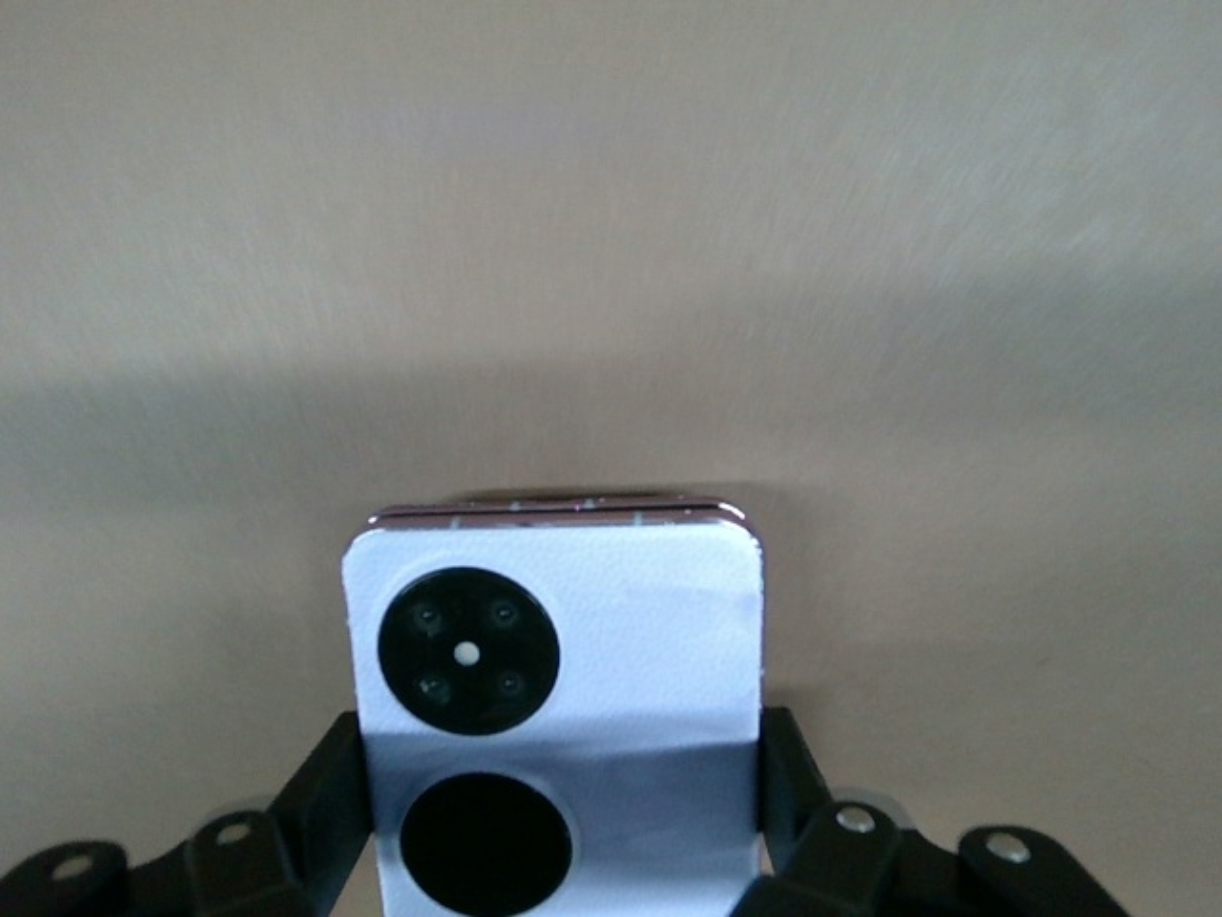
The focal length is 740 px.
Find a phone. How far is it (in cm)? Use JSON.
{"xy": [558, 650], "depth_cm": 12.4}
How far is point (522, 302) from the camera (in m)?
0.142
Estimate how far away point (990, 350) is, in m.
0.141
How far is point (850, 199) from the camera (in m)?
0.136
